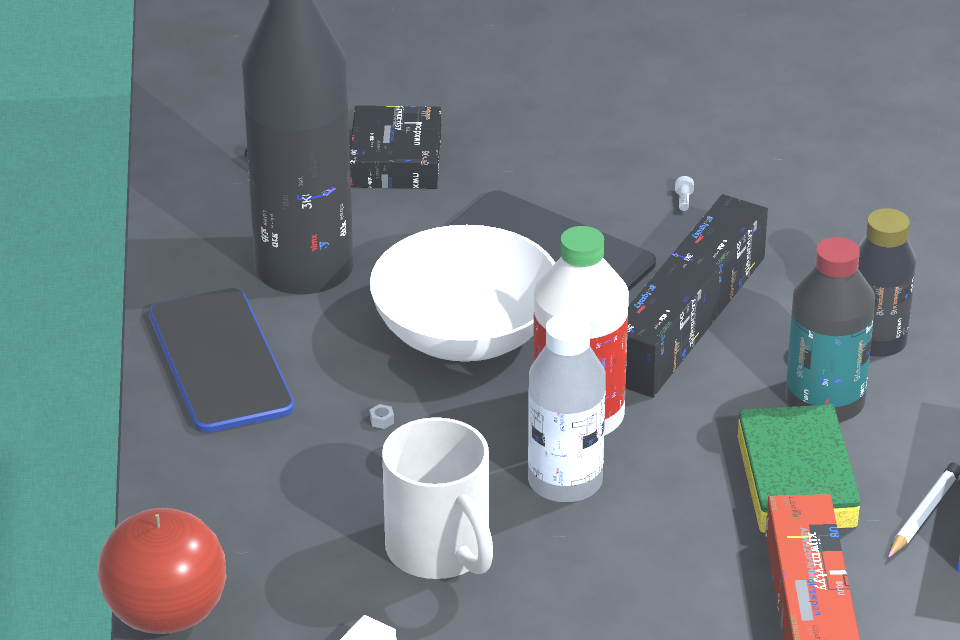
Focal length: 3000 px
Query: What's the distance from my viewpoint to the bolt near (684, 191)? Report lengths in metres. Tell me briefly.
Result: Around 2.36 m.
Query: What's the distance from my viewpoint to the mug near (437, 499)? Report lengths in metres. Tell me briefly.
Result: Around 1.98 m.
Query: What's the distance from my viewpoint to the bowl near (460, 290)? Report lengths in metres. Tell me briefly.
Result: Around 2.27 m.
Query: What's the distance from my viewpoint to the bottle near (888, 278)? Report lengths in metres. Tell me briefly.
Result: Around 2.17 m.
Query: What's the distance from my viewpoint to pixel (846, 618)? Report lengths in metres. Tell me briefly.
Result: Around 1.94 m.
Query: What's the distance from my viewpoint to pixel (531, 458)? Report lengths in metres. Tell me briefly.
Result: Around 2.08 m.
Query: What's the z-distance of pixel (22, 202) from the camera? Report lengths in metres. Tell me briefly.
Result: 3.79 m or so.
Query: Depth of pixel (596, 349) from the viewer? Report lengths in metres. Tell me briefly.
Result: The camera is 2.09 m from pixel (596, 349).
